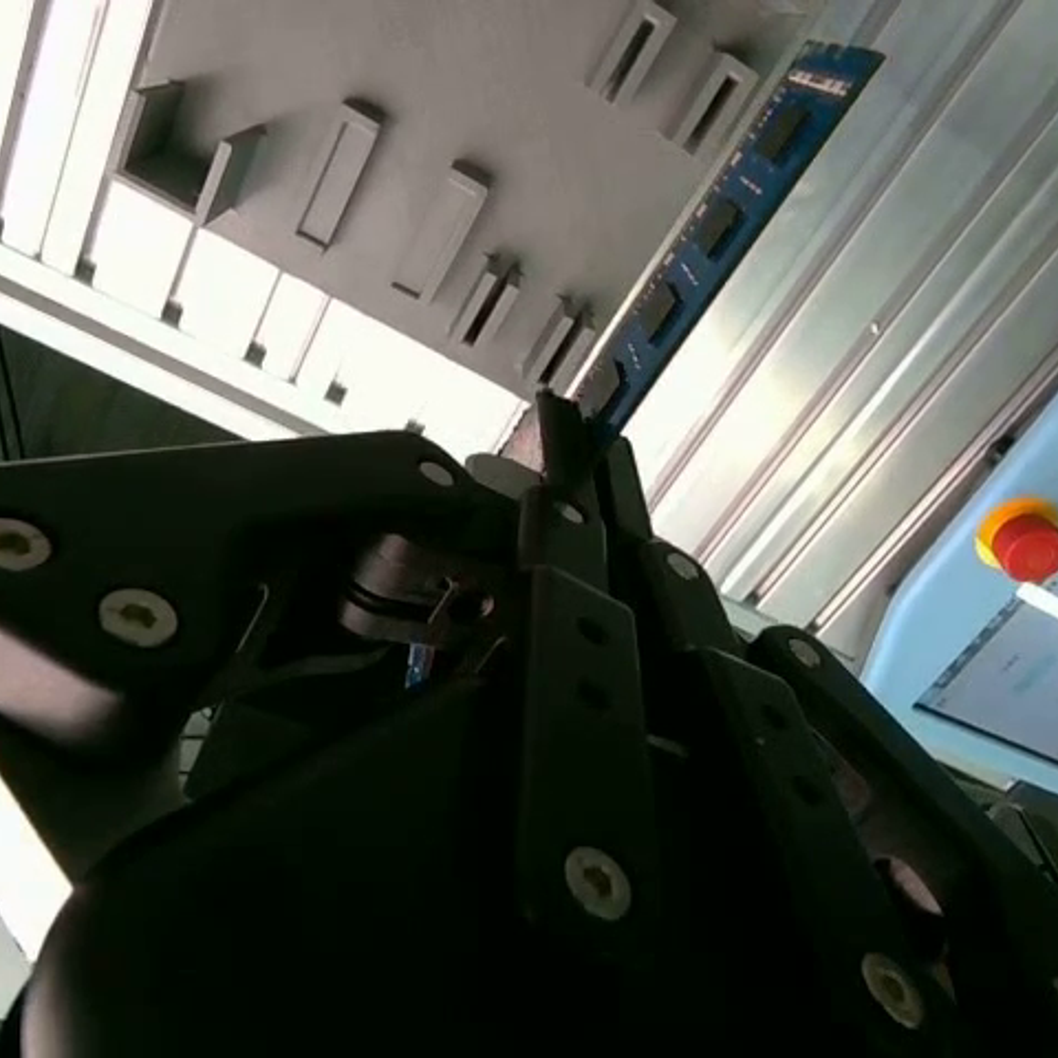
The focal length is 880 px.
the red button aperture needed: 2.7cm.
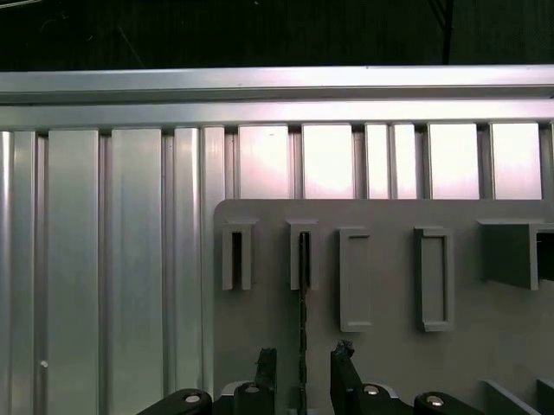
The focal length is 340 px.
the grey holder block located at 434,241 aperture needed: 2.0cm.
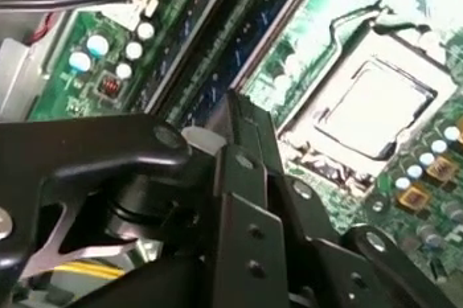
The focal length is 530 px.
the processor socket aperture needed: 5.6cm.
